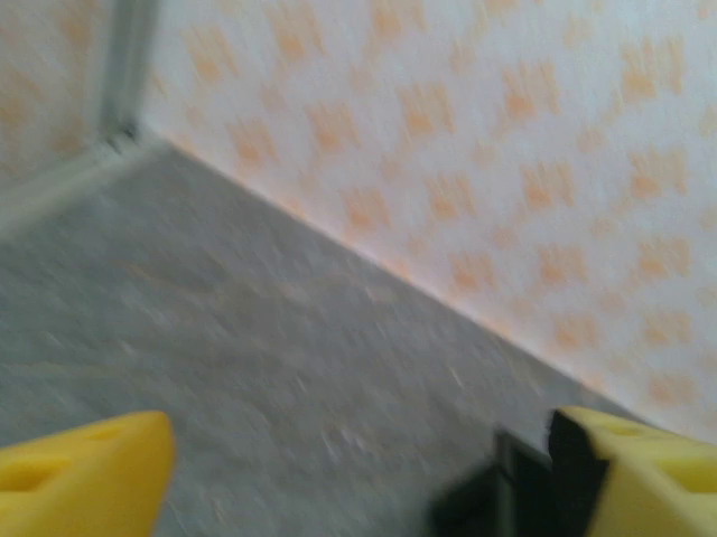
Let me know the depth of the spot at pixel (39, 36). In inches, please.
14.0 in
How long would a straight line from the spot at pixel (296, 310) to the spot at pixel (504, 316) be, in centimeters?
26.5 cm
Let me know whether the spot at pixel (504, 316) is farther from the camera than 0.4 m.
Yes
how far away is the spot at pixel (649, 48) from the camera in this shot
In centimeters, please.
35.6 cm
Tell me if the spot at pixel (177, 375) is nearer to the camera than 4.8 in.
No
